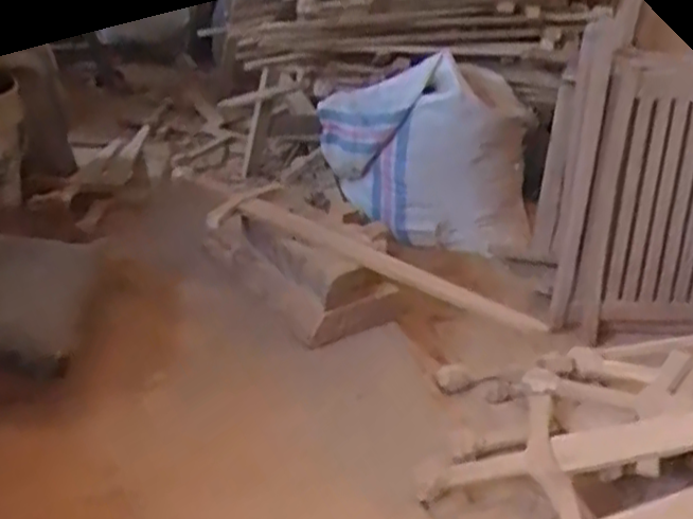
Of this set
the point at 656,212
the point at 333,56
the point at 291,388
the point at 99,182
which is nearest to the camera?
the point at 291,388

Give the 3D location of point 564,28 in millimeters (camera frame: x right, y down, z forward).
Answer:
(530, -564, 1790)

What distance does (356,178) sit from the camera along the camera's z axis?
191.2 cm

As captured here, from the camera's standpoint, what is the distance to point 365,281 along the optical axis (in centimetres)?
144.7

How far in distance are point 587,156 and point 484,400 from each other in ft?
1.860

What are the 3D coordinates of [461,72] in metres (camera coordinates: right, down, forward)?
(0.265, -0.430, 1.690)

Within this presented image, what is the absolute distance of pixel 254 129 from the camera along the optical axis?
2096 mm

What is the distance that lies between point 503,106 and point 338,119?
0.404 metres

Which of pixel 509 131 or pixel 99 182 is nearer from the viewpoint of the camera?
pixel 509 131

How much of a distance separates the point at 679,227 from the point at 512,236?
481mm

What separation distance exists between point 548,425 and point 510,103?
35.64 inches

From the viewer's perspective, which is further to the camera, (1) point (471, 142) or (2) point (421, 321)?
(1) point (471, 142)

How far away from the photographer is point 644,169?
1.555 meters

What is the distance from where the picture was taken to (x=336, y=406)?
1433 millimetres

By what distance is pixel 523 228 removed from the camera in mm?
1997

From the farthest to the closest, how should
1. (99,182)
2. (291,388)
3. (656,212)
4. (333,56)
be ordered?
1. (99,182)
2. (333,56)
3. (656,212)
4. (291,388)

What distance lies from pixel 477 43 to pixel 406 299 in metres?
0.798

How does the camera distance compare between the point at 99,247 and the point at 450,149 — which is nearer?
the point at 99,247

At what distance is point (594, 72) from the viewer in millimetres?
1505

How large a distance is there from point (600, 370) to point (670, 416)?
0.201 m

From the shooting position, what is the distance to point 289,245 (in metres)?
1.430

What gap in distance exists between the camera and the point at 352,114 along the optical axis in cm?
175.0

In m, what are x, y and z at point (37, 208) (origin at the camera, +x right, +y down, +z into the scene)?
(-0.674, -0.112, 1.602)
